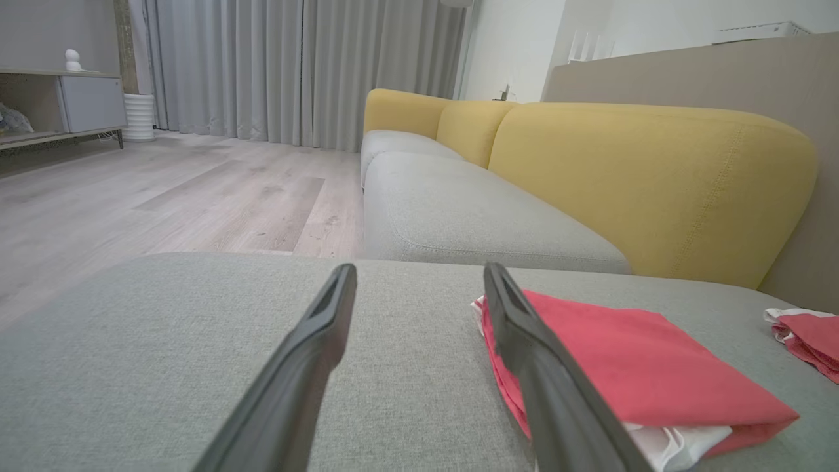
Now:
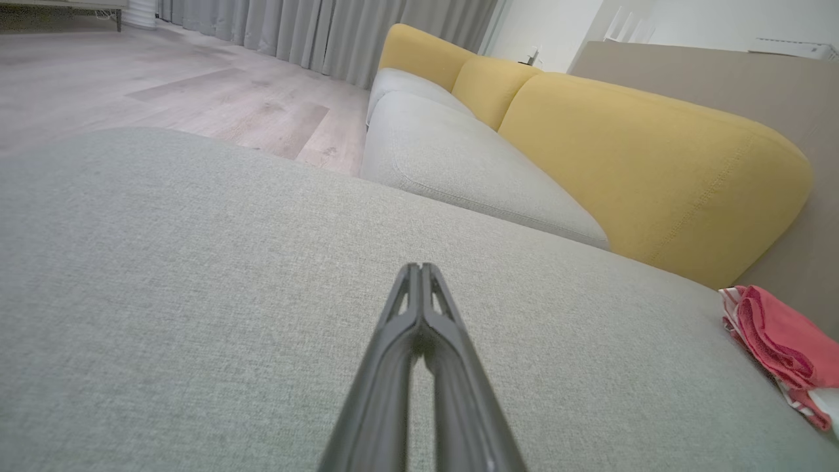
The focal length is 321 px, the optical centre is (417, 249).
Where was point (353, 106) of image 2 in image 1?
[347, 171]
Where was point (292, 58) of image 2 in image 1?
[283, 139]
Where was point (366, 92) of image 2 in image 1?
[356, 155]
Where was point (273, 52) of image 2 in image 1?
[264, 138]
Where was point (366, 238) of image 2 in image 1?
[378, 338]
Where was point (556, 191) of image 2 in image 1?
[560, 219]
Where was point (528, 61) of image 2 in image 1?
[502, 97]
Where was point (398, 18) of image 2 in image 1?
[373, 83]
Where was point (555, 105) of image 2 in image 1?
[537, 133]
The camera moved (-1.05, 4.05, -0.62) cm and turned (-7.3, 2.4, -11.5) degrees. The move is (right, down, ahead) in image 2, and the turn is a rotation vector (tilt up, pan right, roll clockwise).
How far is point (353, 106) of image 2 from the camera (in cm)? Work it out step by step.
Same point in image 1: (347, 171)
Lens distortion: small
With the camera's turn undone = (347, 171) rotated by (7.3, -2.4, 11.5) degrees = (352, 111)
Parallax in y = 111 - 106 = 5 px, too small to triangulate
Depth ≈ 246.7 cm
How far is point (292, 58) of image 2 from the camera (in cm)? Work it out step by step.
Same point in image 1: (283, 139)
Lens distortion: small
With the camera's turn undone = (283, 139) rotated by (7.3, -2.4, 11.5) degrees = (289, 60)
Parallax in x = 289 - 292 = -3 px, too small to triangulate
Depth ≈ 309.2 cm
